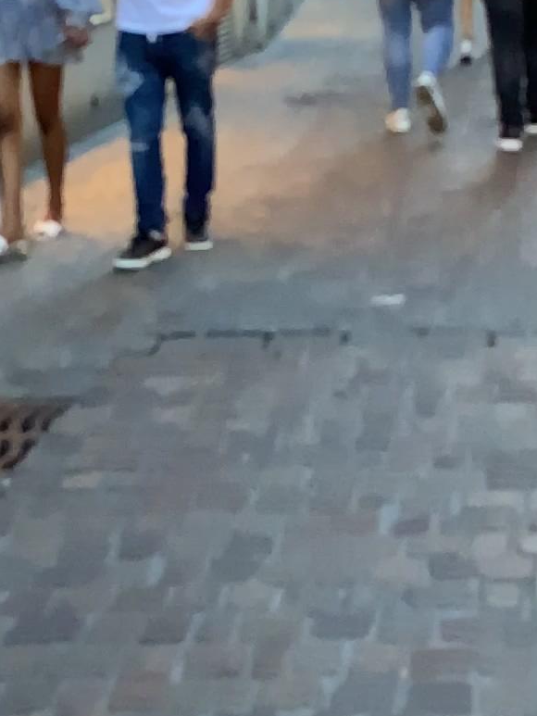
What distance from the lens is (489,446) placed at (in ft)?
11.0

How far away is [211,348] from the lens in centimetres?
416

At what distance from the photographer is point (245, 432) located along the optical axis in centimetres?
352

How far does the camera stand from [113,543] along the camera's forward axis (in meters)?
2.97

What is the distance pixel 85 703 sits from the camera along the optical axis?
7.80 feet

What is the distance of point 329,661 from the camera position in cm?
244
